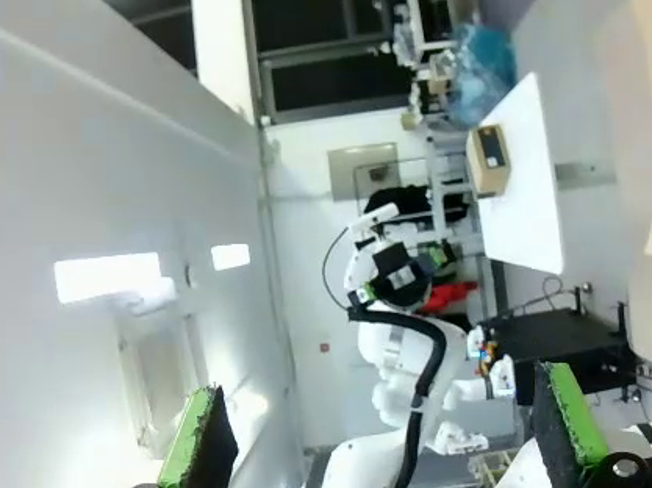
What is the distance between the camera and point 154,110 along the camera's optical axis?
2655 mm

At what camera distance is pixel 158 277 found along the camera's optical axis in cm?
260.4

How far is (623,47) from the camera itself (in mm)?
787

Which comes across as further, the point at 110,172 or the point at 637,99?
the point at 110,172

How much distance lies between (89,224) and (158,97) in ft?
2.968

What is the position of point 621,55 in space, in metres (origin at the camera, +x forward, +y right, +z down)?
(0.802, 0.476, -0.311)

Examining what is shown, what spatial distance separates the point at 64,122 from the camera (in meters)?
1.963

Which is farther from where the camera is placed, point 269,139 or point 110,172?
point 269,139

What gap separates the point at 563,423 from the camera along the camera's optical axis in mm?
109

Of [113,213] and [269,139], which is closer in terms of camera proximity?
[113,213]

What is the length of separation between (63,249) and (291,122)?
252.3 centimetres

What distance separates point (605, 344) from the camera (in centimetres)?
217.8

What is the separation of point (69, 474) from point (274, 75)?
3160 millimetres

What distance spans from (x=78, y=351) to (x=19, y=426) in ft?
1.423

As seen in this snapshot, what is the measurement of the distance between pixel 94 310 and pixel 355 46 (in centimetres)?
280.6

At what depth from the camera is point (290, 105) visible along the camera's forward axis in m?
4.148

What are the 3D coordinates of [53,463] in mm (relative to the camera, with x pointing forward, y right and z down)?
(1683, -938, 738)

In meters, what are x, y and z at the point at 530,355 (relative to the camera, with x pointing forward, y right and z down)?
(2.226, 0.850, 0.466)

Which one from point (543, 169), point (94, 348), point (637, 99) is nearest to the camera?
point (637, 99)

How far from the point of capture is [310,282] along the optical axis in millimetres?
4416

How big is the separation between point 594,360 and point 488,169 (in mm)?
1057

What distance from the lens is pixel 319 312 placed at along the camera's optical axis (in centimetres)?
445.5

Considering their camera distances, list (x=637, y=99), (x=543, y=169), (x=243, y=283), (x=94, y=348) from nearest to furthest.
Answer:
(x=637, y=99), (x=543, y=169), (x=94, y=348), (x=243, y=283)
